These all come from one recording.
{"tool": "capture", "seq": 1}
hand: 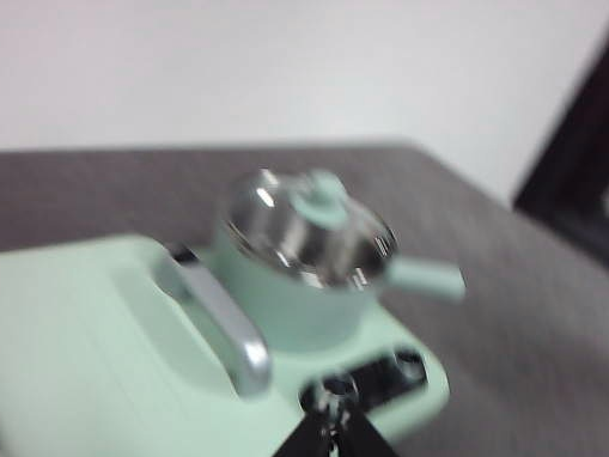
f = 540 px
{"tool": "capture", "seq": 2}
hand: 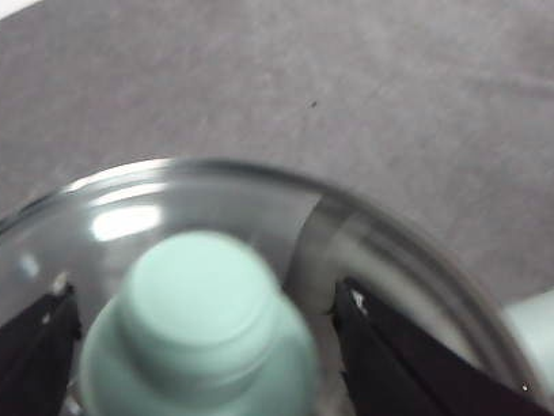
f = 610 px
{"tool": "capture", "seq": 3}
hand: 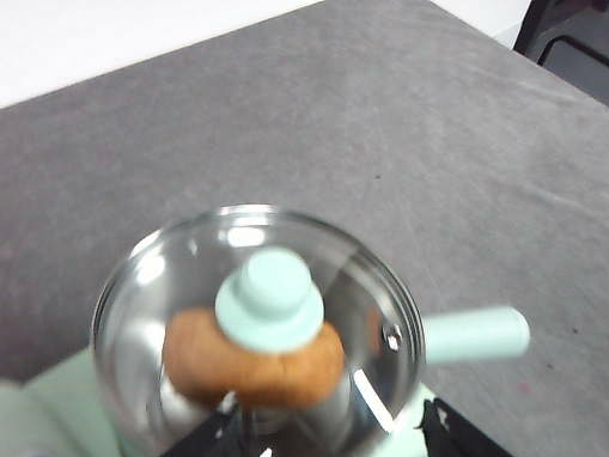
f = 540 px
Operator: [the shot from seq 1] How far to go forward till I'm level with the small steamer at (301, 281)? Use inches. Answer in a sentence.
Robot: The remaining forward travel before the fingers are even with the small steamer at (301, 281) is 11 inches.
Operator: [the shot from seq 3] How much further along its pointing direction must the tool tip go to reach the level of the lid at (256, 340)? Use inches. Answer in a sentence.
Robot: The axial distance from the jaws to the lid at (256, 340) is 4 inches.
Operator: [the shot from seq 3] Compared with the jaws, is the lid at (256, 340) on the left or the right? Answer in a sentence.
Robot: With the gripper as reference, the lid at (256, 340) sits to the left.
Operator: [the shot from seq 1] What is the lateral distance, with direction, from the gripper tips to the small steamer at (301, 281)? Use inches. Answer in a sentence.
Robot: Measured left/right from the fingertips, the small steamer at (301, 281) sits 1 inch left.
